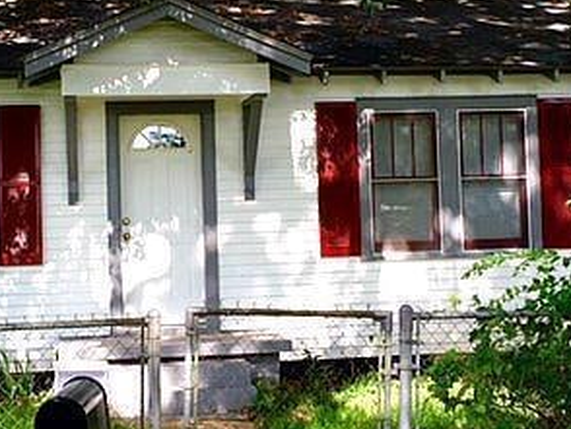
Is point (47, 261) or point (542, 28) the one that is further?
point (542, 28)

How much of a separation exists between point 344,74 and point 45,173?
10.4ft

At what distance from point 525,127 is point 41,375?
18.3 ft

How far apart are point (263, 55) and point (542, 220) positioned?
3.60 meters

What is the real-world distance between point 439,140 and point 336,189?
121 centimetres

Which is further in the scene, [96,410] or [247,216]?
[247,216]

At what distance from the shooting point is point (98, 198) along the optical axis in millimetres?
9751

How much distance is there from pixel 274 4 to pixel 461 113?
290cm

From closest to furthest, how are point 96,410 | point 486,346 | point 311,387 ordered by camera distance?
point 96,410, point 486,346, point 311,387

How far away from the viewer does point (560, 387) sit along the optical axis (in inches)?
202

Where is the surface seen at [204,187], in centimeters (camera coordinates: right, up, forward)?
(-81, 27, 993)

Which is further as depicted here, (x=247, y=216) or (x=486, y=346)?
(x=247, y=216)

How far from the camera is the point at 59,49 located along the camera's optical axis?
8721 millimetres

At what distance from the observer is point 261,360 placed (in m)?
9.03

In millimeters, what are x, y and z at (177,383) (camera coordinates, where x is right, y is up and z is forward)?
(-926, -1443, 8512)

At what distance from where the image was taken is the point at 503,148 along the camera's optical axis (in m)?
10.6

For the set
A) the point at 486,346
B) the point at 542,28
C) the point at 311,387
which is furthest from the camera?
the point at 542,28

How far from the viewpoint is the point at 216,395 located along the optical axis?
8.58 m

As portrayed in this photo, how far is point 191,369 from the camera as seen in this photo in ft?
16.6

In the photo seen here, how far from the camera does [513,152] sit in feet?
34.8

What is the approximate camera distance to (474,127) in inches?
415

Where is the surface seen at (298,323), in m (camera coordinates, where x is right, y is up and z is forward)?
(0.12, -1.10, 10.19)

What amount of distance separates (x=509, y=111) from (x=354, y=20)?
84.1 inches
